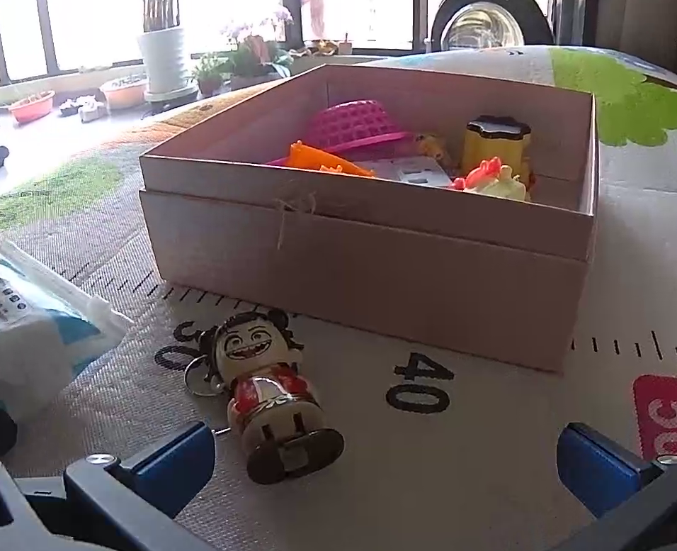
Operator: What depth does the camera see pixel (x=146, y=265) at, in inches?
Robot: Roughly 11.1 inches
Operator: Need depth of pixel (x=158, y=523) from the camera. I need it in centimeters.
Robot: Roughly 6.5 centimeters
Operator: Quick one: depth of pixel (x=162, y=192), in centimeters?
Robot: Roughly 23.2 centimeters
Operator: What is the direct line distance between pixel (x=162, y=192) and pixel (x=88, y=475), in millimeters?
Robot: Roughly 176 millimeters
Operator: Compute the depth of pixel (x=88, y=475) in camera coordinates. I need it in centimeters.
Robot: Roughly 7.5 centimeters
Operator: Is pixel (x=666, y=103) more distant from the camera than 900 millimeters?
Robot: No
